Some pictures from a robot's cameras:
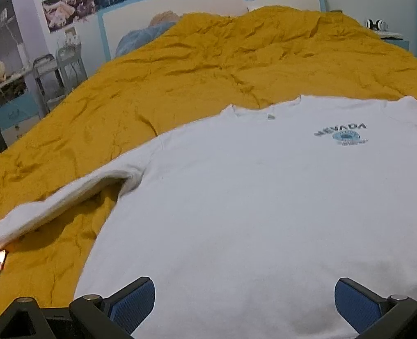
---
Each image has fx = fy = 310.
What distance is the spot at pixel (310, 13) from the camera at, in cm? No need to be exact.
Approx. 155 cm.
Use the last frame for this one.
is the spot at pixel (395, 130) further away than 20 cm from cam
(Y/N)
Y.
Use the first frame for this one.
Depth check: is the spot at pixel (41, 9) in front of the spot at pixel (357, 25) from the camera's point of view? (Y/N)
N.
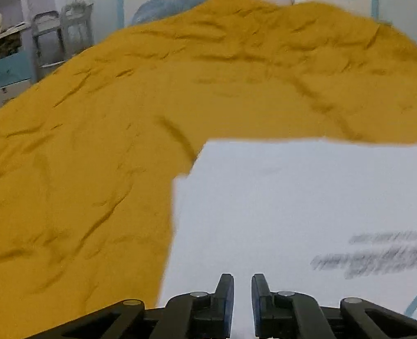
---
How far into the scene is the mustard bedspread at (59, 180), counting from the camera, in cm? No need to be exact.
Approx. 39 cm.
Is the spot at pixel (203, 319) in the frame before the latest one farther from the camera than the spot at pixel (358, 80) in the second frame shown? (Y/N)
N.
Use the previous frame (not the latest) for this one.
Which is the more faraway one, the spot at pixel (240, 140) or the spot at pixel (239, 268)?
The spot at pixel (240, 140).
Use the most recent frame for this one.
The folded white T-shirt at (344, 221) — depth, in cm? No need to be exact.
Approx. 27 cm.
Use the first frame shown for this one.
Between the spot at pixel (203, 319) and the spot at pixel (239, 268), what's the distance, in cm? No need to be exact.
Approx. 6 cm.
